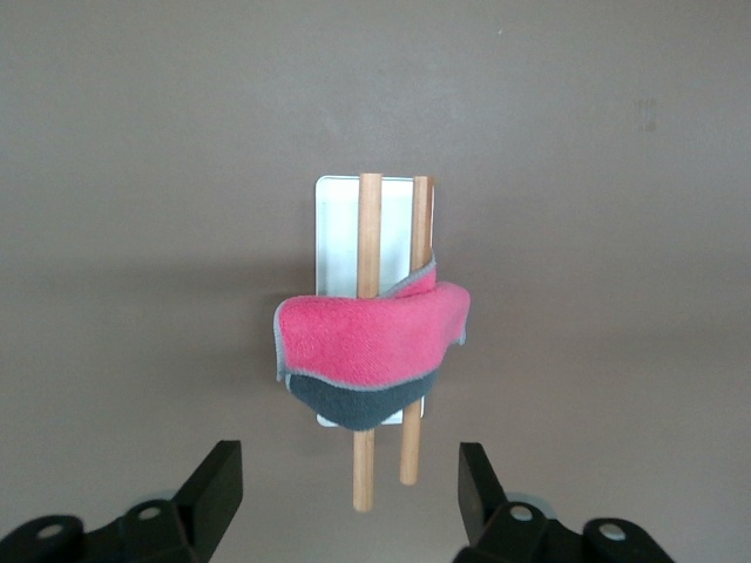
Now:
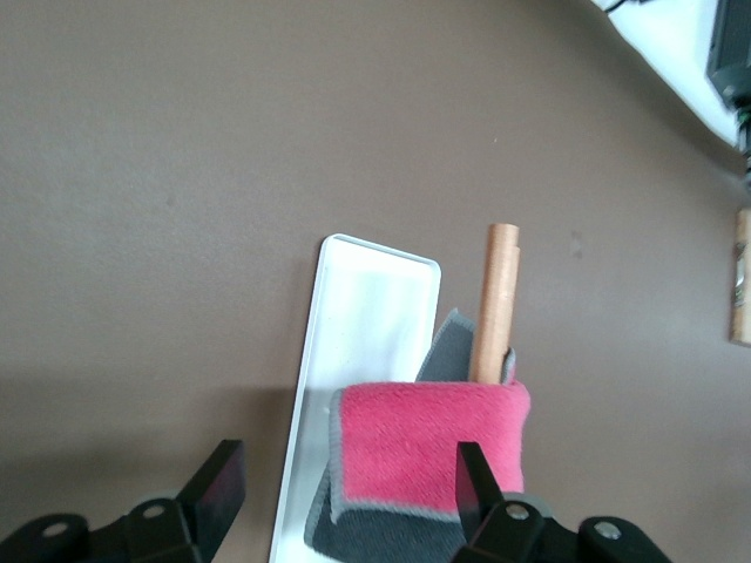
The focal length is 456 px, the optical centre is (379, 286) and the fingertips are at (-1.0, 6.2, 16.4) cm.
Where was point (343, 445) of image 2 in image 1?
[281, 336]
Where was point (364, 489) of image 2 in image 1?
[295, 363]
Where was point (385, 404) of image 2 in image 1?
[297, 312]
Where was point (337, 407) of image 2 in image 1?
[276, 313]
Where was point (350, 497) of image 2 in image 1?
[289, 367]
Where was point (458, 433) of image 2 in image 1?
[336, 332]
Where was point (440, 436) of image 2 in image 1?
[328, 333]
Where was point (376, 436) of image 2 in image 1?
[296, 332]
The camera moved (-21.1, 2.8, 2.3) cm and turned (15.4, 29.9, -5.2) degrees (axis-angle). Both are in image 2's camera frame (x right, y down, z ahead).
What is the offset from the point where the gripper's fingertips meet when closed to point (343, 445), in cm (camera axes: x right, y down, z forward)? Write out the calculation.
Same point in image 1: (281, 336)
Lens distortion: small
With the camera's turn undone = (281, 336) rotated by (-15.4, -29.9, 5.2) degrees = (-72, 483)
Disparity in x = -72 - 343 = -415 px
Pixels from centre = -72 - 379 = -451 px
Depth = (focal length · move right - pixels from centre · move ahead) / disparity = (456 · (-21.1) - (-451) · 2.3) / (-415) = (-9621.6 - (-1037.3)) / (-415) = -8584.3 / (-415) = 20.7 cm
Right of the camera = (x - centre x) · depth / focal length = (343 - 379) · 20.7 / 456 = -1.6 cm
Down from the camera = (y - centre y) · depth / focal length = (445 - 286) · 20.7 / 456 = 7.2 cm
From the fingertips = (right, down, depth) - fingertips = (-1.6, 7.2, 20.7) - (-1.0, 6.2, 16.4) = (-0.6, 1.0, 4.3) cm
If I closed now, would that point be between the fingertips? no
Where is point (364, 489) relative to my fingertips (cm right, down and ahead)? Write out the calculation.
Same point in image 1: (295, 363)
Lens distortion: small
With the camera's turn undone = (295, 363) rotated by (-15.4, -29.9, 5.2) degrees = (-56, 524)
Disparity in x = -56 - 364 = -420 px
Pixels from centre = -56 - 379 = -435 px
Depth = (focal length · move right - pixels from centre · move ahead) / disparity = (456 · (-21.1) - (-435) · 2.3) / (-420) = (-9621.6 - (-1000.5)) / (-420) = -8621.1 / (-420) = 20.5 cm
Right of the camera = (x - centre x) · depth / focal length = (364 - 379) · 20.5 / 456 = -0.7 cm
Down from the camera = (y - centre y) · depth / focal length = (489 - 286) · 20.5 / 456 = 9.1 cm
From the fingertips = (right, down, depth) - fingertips = (-0.7, 9.1, 20.5) - (-1.0, 6.2, 16.4) = (0.3, 2.9, 4.1) cm
If I closed now, would that point be between the fingertips? no
